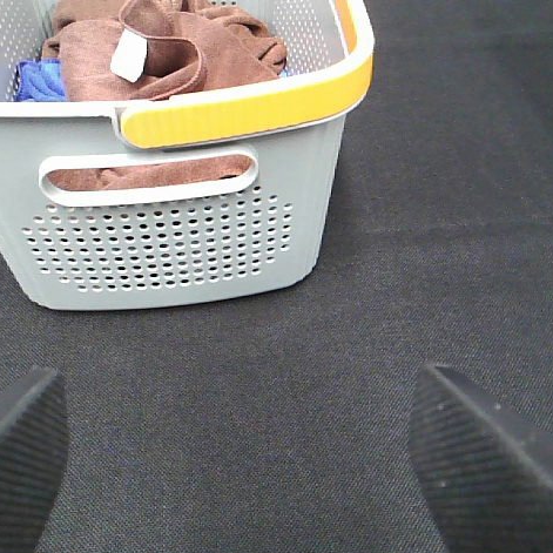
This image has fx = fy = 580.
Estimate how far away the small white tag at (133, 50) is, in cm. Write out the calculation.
True size ≈ 3.5 cm
Opposite edges: (121, 78), (140, 35)
Apparent size = √((140 − 121)² + (78 − 35)²) = 47 px
Distance = focal length × true size / apparent size = 580 × 3.5 / 47 = 43.2 cm
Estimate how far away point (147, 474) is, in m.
0.35
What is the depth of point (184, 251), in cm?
37.6
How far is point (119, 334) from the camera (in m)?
0.42
